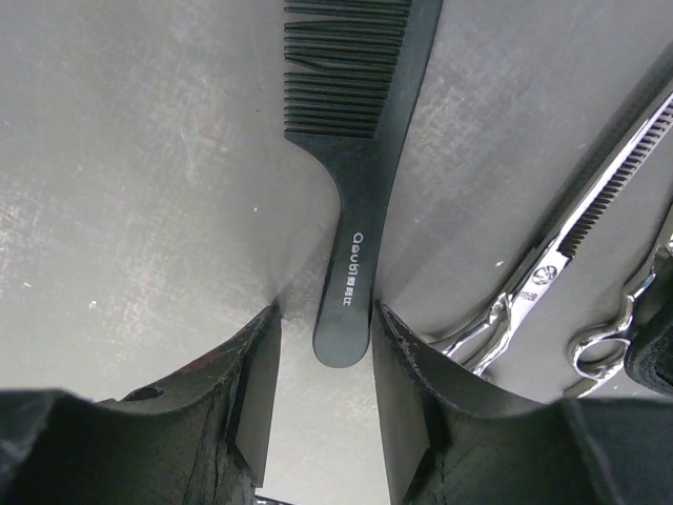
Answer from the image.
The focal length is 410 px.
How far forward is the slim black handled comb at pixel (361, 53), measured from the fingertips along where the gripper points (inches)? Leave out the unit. 0.8
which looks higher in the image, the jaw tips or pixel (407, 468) the jaw tips
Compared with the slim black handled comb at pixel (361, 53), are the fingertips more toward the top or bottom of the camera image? bottom
